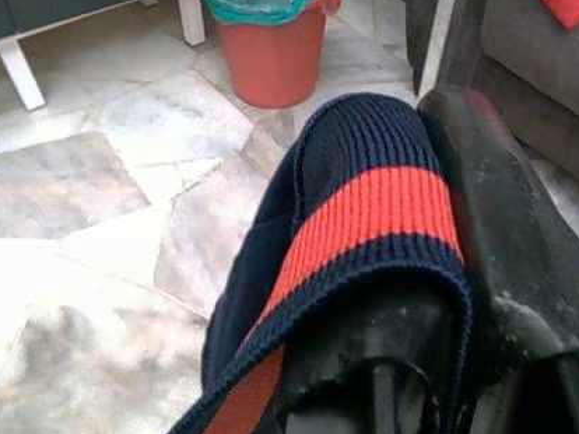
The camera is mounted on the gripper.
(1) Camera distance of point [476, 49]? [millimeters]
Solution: 984 mm
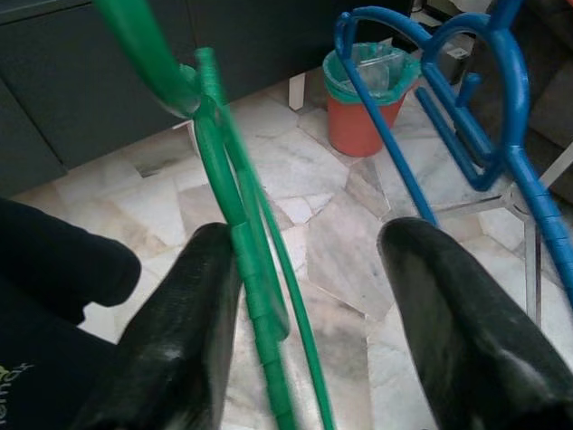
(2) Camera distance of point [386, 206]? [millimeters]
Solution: 1048 mm
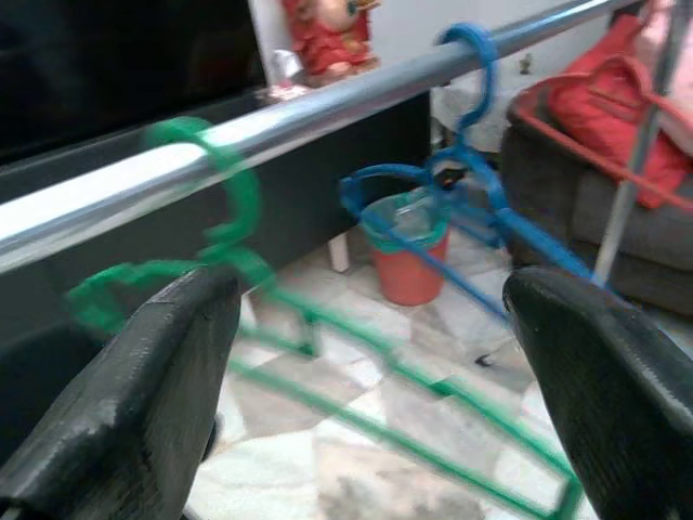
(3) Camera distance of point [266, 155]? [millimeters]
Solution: 203 mm
